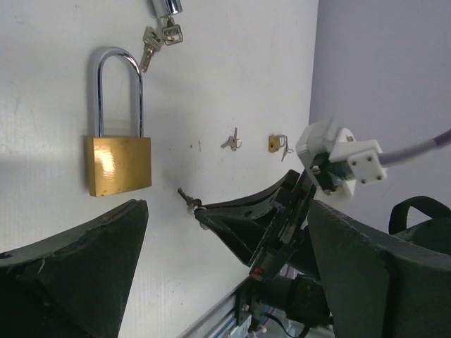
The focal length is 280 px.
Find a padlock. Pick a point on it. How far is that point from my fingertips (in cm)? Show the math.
Where the fingertips would meet: pixel (226, 205), depth ≈ 14.9 cm
Padlock: pixel (120, 161), depth ≈ 21.8 cm
Ahead = object depth − fingertip depth = 21.8 − 14.9 = 6.9 cm
Right of the fingertips ≈ -8.4 cm
Down from the fingertips ≈ -2.6 cm
Total distance = √(ahead² + right² + down²) = √(6.9² + (-8.4)² + (-2.6)²) = 11.2 cm
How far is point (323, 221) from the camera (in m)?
0.123
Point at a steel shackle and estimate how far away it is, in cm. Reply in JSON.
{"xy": [111, 51], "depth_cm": 21.4}
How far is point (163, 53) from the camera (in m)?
0.265
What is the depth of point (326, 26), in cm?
73.7
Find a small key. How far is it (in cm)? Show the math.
Location: (171, 32)
Opposite edges: (162, 33), (180, 28)
Size in pixels = √((180 − 162)² + (33 − 28)²) = 19 px
Physical size ≈ 1.8 cm
Distance from the camera = focal length × physical size ÷ size in pixels = 280 × 1.8 ÷ 19 = 26.5 cm
